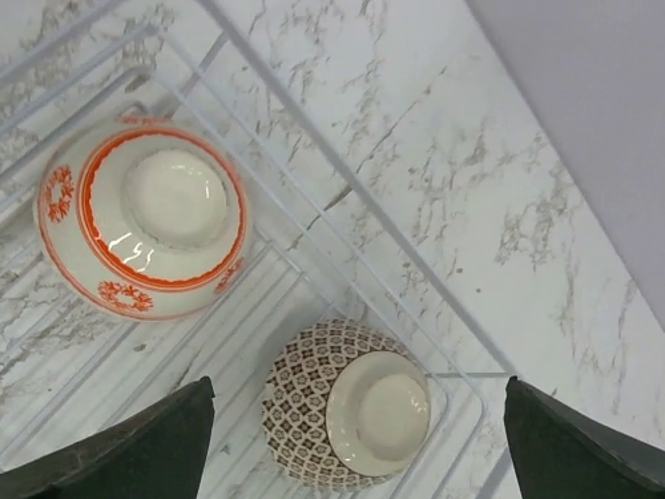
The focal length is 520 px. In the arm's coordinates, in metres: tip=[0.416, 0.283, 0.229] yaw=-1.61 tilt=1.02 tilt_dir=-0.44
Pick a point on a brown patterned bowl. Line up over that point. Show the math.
Brown patterned bowl: pixel (346, 402)
Spot straight below the gripper: (184, 365)
Error right in the image ≈ 0.071 m
Error up in the image ≈ -0.020 m
Image right, in the arm's axes = (cos(yaw), sin(yaw)) = (cos(-1.61), sin(-1.61)) = (-0.039, -0.999)
Image up, in the arm's axes = (-sin(yaw), cos(yaw)) = (0.999, -0.039)
Move = error right × image right + error up × image up = 0.071 × (-0.039, -0.999) + (-0.020) × (0.999, -0.039) = (-0.023, -0.070) m
Goal = tip + move = (0.416, 0.283) + (-0.023, -0.070) = (0.393, 0.213) m
Distance to move = √((-0.023)² + (-0.070)²) = 0.074 m
Lined up before moving (within 0.02 m)? 0.074 ≥ 0.02, so no
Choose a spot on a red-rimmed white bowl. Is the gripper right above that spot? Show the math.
Red-rimmed white bowl: pixel (142, 218)
Spot straight below the gripper: (184, 365)
Error right in the image ≈ -0.038 m
Error up in the image ≈ 0.072 m
Image right, in the arm's axes = (cos(yaw), sin(yaw)) = (cos(-1.61), sin(-1.61)) = (-0.039, -0.999)
Image up, in the arm's axes = (-sin(yaw), cos(yaw)) = (0.999, -0.039)
Move = error right × image right + error up × image up = -0.038 × (-0.039, -0.999) + 0.072 × (0.999, -0.039) = (0.073, 0.035) m
Goal = tip + move = (0.416, 0.283) + (0.073, 0.035) = (0.489, 0.318) m
Distance to move = √(0.073² + 0.035²) = 0.081 m
Lined up (within 0.02 m)? 0.081 ≥ 0.02, so no
